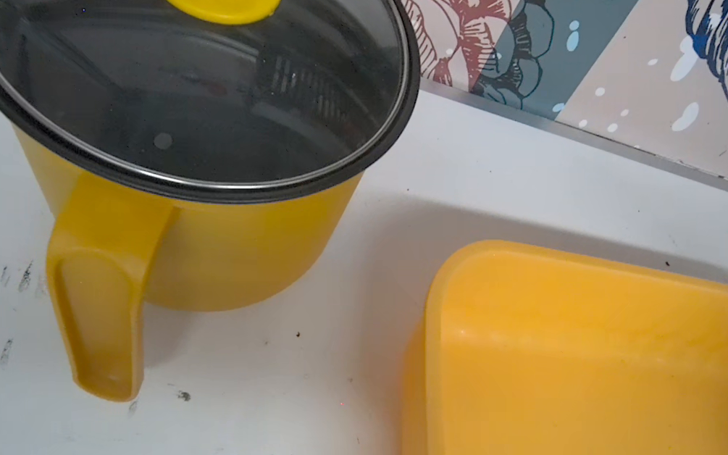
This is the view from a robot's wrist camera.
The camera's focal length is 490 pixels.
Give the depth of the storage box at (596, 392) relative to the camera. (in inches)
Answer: 12.1 in
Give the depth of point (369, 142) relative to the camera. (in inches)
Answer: 7.5 in
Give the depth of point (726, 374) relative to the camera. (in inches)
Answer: 13.8 in
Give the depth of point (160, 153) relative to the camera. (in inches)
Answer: 6.2 in
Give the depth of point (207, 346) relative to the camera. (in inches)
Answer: 9.9 in
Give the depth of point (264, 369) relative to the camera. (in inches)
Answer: 10.0 in
